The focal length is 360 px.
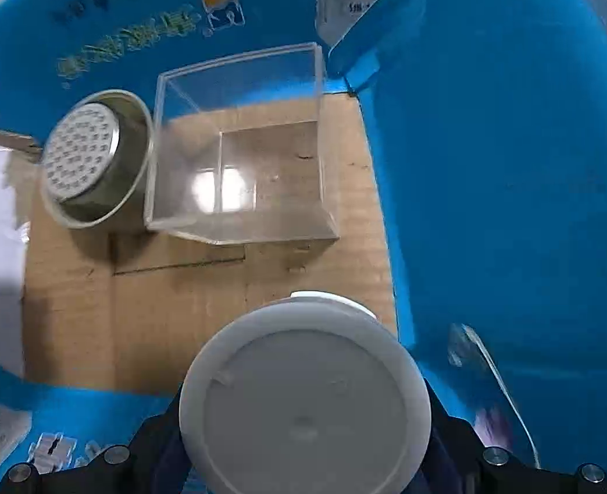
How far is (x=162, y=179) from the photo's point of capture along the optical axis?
0.458ft

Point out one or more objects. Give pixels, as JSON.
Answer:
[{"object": "clear acrylic box", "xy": [245, 151]}]

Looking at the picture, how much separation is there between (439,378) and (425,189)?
0.077 meters

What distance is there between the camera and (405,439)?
0.077 metres

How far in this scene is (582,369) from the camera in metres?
0.073

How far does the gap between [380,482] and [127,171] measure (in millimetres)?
143

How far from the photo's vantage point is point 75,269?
183 millimetres

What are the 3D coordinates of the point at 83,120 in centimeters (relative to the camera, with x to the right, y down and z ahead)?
(-9.8, -6.1, 13.3)

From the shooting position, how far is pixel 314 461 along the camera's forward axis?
3.06 inches

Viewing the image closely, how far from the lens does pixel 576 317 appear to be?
0.252 ft

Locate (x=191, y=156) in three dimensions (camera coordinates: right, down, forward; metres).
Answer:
(-0.055, -0.046, 0.167)

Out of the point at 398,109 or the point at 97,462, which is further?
the point at 398,109

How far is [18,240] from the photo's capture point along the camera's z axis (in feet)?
0.605

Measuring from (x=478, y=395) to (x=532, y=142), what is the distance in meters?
0.089

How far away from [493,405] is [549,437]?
2.6cm

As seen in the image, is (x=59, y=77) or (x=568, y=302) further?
(x=59, y=77)

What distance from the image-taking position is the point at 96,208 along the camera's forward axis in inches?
5.39

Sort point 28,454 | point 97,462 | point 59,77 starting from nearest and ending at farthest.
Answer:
point 97,462 < point 28,454 < point 59,77
